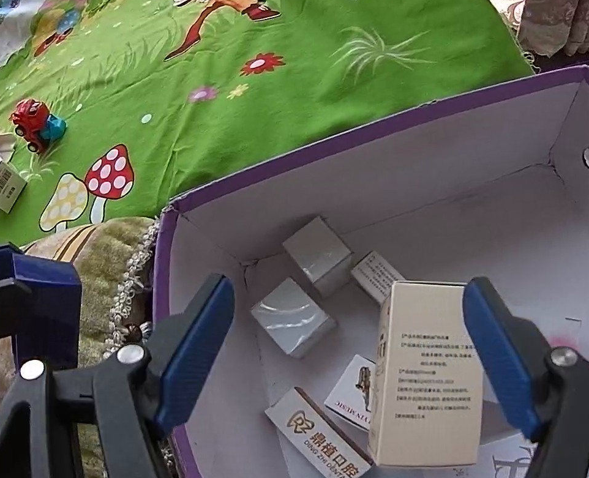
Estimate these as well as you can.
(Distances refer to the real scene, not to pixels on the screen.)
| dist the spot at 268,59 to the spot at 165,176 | 5in |
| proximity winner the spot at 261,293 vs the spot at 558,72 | the spot at 558,72 |
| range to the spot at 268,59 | 10in |
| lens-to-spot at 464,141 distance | 9in |
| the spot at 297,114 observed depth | 9in |
